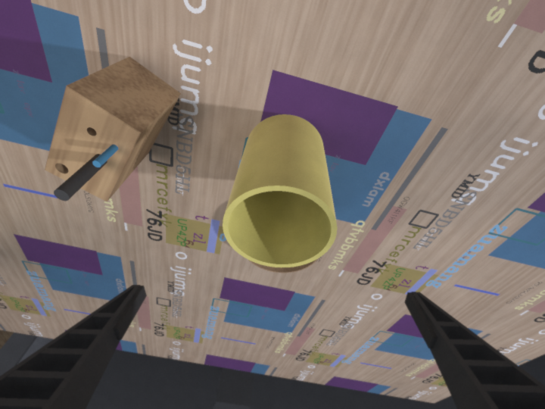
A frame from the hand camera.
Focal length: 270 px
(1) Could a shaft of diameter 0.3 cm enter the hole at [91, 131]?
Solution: Yes
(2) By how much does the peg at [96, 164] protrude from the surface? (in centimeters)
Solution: 2.0
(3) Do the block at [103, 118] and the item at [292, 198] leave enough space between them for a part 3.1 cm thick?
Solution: Yes
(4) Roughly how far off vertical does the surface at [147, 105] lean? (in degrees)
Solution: 0
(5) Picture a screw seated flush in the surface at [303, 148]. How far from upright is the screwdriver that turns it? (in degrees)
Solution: 90
